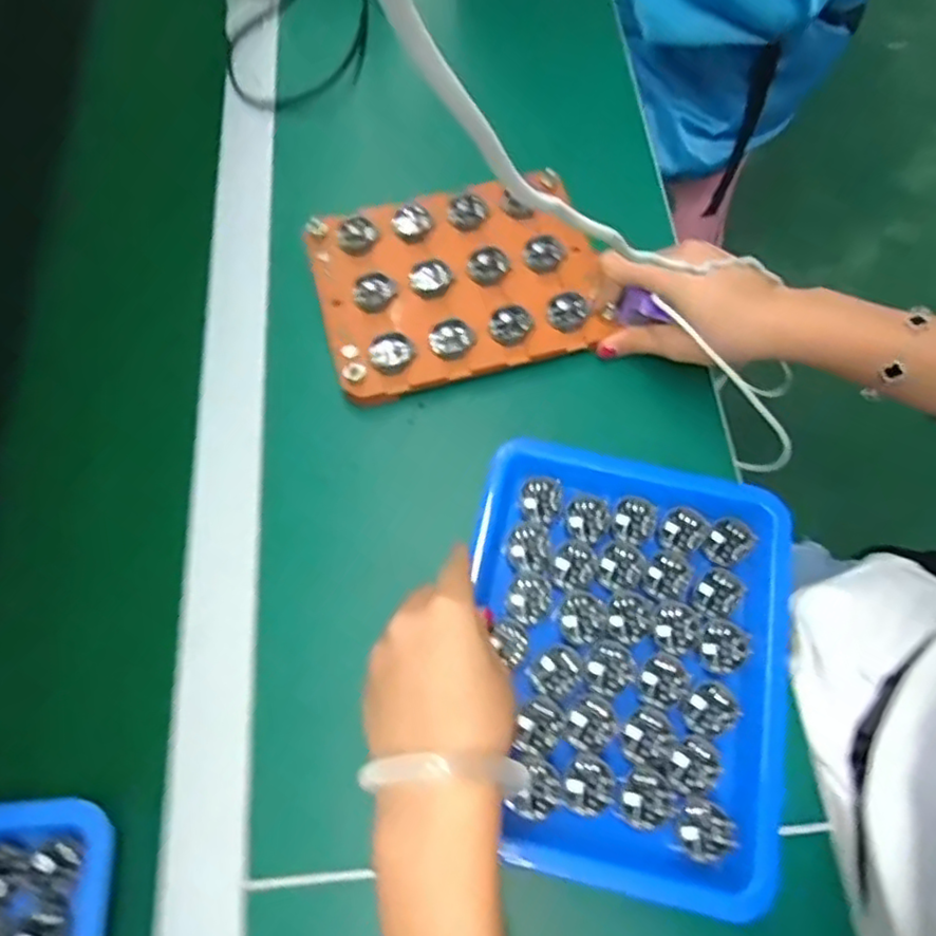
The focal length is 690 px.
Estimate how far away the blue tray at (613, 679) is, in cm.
36.7
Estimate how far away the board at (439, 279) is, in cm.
46.7
